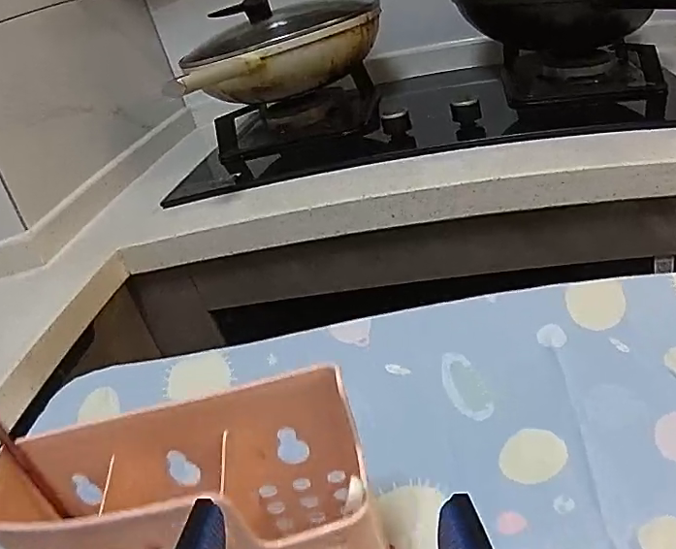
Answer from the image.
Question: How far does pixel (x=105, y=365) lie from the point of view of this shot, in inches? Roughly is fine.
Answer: 27 inches

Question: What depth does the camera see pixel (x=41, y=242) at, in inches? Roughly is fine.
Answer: 30 inches

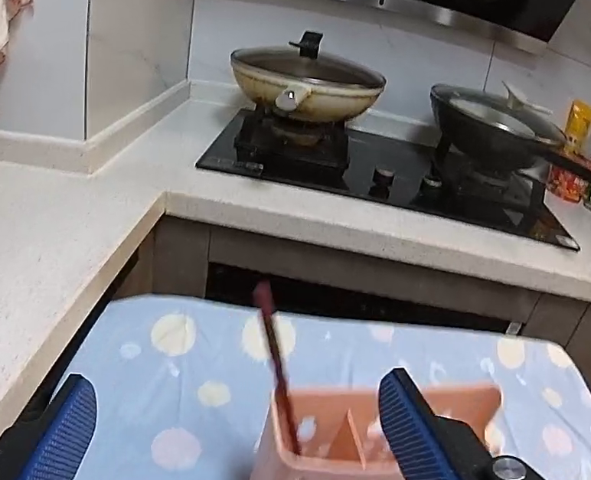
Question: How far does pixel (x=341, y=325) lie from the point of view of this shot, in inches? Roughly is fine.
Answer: 22 inches

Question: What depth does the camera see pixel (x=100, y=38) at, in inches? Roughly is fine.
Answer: 26 inches

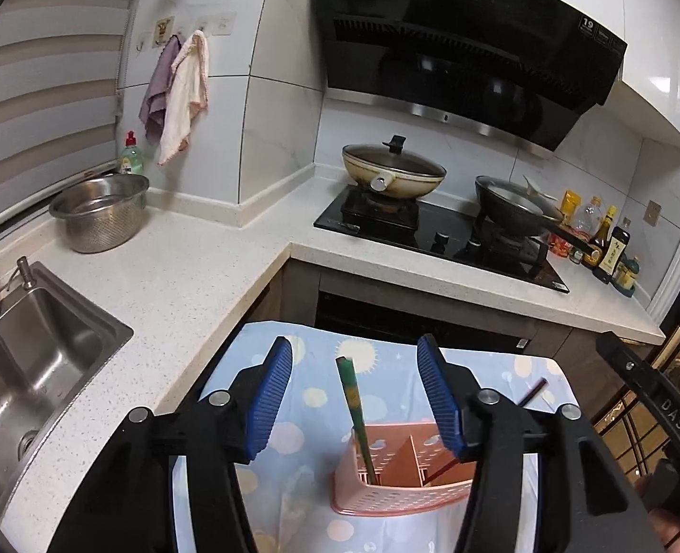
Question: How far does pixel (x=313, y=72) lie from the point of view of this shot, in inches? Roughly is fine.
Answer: 31 inches

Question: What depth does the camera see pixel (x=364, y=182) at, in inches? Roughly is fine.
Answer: 30 inches

